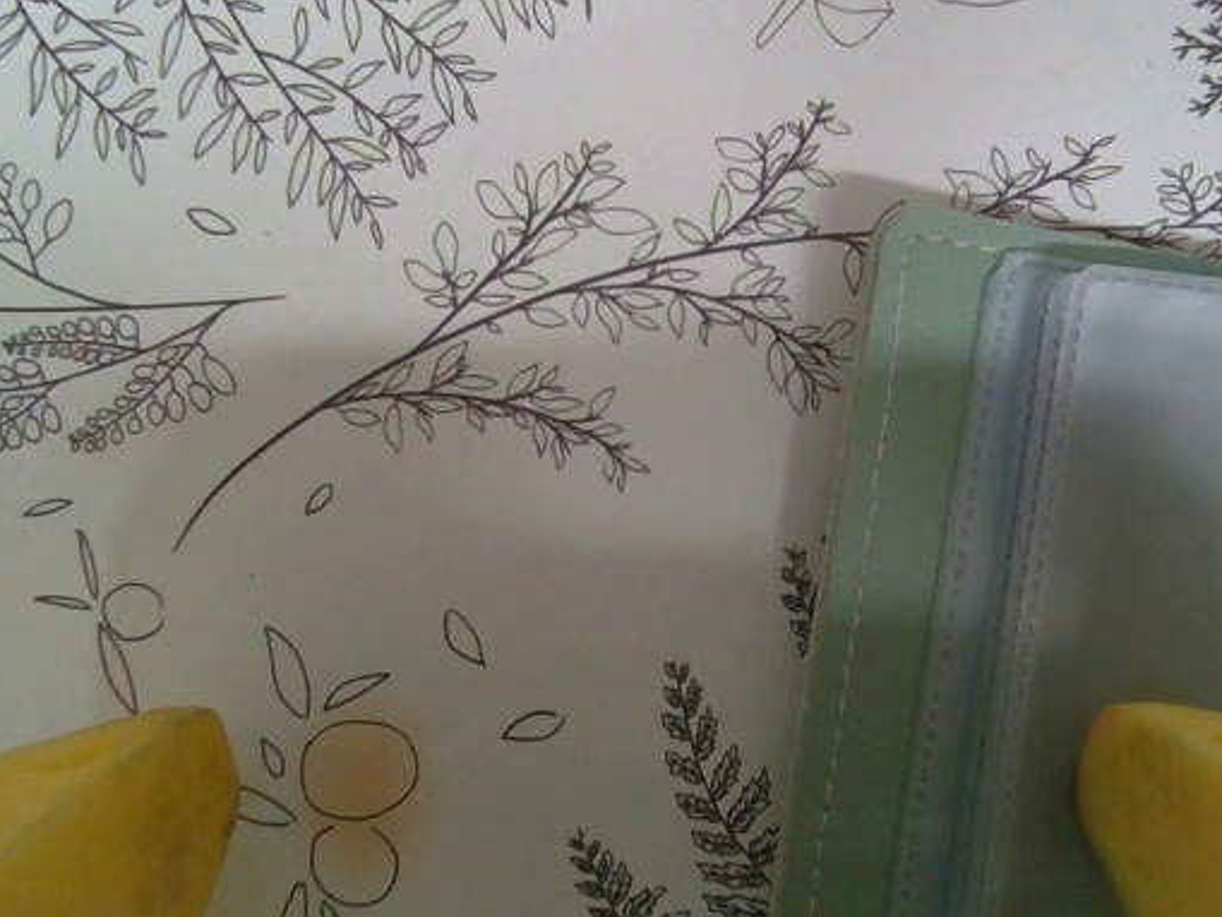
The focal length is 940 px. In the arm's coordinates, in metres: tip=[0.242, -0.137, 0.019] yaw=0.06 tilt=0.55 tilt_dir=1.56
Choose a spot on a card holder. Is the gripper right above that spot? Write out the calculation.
Card holder: at (899, 620)
Going straight down, the gripper lands at: (692, 724)
Gap right in the picture ~ 0.023 m
Gap up in the picture ~ 0.011 m
Picture right, in the arm's axes = (cos(yaw), sin(yaw)) = (cos(0.06), sin(0.06)) = (0.998, 0.060)
Picture up, in the arm's axes = (-sin(yaw), cos(yaw)) = (-0.060, 0.998)
Move = gap right * picture right + gap up * picture up = 0.023 * (0.998, 0.060) + 0.011 * (-0.060, 0.998) = (0.022, 0.012) m
Target = tip + move = (0.242, -0.137) + (0.022, 0.012) = (0.264, -0.125) m
Distance to move = sqrt(0.022**2 + 0.012**2) = 0.025 m
Lined up (within 0.02 m)? 0.025 >= 0.02, so no
